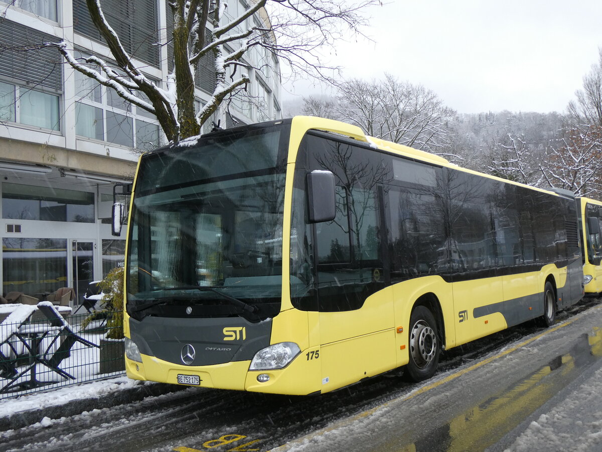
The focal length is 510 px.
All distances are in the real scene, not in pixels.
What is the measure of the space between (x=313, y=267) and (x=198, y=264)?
120 centimetres

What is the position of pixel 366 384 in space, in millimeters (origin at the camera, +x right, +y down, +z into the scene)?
(887, 2151, 6844)

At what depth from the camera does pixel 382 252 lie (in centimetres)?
611

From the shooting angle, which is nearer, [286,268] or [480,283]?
[286,268]

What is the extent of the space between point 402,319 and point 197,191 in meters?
2.95

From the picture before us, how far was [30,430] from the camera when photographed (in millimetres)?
5582

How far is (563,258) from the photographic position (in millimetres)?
12508

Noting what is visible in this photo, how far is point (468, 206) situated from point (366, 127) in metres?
28.3

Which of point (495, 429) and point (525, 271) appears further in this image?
point (525, 271)

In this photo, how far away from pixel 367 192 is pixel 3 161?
1177 cm

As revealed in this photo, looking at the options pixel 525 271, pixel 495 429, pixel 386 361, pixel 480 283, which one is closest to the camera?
pixel 495 429

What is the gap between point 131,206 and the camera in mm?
6031

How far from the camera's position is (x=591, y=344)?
28.3 ft

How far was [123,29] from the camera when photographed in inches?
672

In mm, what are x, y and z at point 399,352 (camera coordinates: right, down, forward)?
(1193, 1535, 6145)

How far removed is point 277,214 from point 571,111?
42600 mm

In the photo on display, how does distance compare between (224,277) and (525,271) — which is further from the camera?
(525,271)

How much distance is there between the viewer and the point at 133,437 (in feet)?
16.8

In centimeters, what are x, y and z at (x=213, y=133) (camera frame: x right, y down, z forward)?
(-96, -101, 556)

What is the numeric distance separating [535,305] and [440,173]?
14.6ft

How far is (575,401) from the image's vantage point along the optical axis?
17.8 feet

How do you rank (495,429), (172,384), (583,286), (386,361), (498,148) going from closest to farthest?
1. (495,429)
2. (386,361)
3. (172,384)
4. (583,286)
5. (498,148)

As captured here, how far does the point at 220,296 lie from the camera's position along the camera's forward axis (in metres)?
4.95
